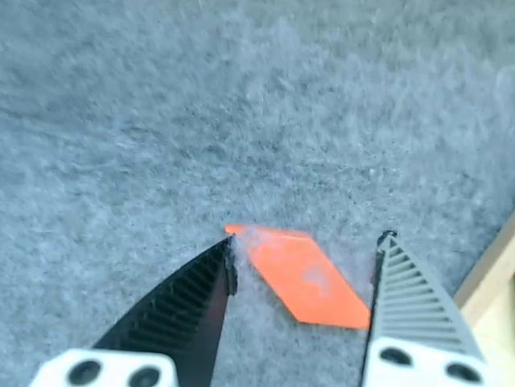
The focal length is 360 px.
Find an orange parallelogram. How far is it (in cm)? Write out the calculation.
Position in the image: (302, 276)
Opposite edges: (276, 294), (324, 254)
Apparent size = sqrt((324 - 276)**2 + (294 - 254)**2) = 62 px
Physical size ~ 2.5 cm
Depth = focal length * physical size / apparent size = 360 * 2.5 / 62 = 14.5 cm
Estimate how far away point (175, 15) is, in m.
0.142
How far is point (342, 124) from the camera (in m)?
0.146
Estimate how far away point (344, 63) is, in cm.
14.3
